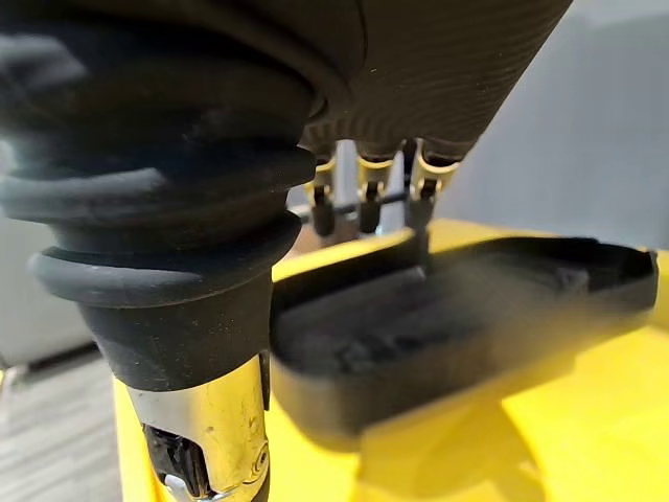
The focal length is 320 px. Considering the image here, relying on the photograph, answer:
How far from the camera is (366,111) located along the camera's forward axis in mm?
75

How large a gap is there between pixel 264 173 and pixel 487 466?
16.6 centimetres

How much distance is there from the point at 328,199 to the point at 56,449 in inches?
50.88

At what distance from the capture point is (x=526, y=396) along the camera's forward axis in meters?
0.175

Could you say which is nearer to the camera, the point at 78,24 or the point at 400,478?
the point at 78,24

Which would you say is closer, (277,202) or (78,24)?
(78,24)

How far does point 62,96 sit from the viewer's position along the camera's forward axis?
0.118ft

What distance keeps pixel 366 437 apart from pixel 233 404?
12.1cm

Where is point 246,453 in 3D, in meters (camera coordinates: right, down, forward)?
(-0.020, 0.045, 0.075)

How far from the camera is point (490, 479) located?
140 millimetres

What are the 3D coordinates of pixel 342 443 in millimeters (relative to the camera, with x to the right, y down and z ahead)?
(7, 93, 162)

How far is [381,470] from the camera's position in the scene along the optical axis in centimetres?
14.9

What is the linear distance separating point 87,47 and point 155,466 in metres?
0.079

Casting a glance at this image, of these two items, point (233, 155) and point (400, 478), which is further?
point (400, 478)

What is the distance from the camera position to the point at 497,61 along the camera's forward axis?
5.7cm

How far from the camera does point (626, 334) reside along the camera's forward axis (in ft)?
0.696

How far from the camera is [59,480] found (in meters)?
0.847
